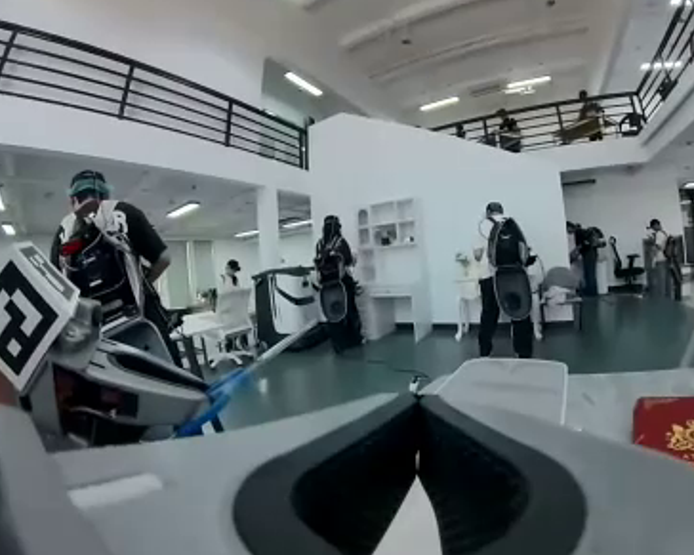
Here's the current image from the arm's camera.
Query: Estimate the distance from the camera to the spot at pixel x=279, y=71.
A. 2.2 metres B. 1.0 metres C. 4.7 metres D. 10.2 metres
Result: C
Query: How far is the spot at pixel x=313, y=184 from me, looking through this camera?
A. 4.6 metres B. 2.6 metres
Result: A
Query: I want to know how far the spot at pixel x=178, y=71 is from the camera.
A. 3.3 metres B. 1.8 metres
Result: A
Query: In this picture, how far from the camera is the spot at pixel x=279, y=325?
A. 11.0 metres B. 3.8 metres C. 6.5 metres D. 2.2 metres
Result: B
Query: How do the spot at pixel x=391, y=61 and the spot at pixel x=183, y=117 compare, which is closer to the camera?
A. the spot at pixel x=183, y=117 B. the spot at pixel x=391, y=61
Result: A
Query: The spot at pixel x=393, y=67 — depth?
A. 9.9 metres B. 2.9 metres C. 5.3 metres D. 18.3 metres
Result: C
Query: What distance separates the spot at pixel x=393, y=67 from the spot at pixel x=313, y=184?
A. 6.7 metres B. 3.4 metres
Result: B
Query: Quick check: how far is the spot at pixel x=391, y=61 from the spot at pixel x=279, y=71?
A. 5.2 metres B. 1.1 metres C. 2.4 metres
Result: C
